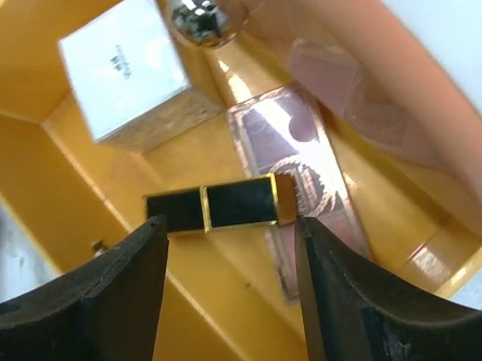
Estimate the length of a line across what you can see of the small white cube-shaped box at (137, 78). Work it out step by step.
Physical size ≈ 6.9 cm
Endpoints: (104, 13), (169, 138)
Size in the image = √((169 − 104)² + (138 − 13)²) = 141 px
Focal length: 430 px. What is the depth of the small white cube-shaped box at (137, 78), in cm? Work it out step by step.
Distance from the camera = focal length × physical size / size in the image = 430 × 6.9 / 141 = 21.0 cm
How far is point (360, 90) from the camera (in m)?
0.097
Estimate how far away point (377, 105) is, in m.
0.097
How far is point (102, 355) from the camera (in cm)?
8.4
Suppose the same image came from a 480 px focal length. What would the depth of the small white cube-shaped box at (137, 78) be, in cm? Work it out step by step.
Distance from the camera = focal length × physical size / size in the image = 480 × 6.9 / 141 = 23.5 cm
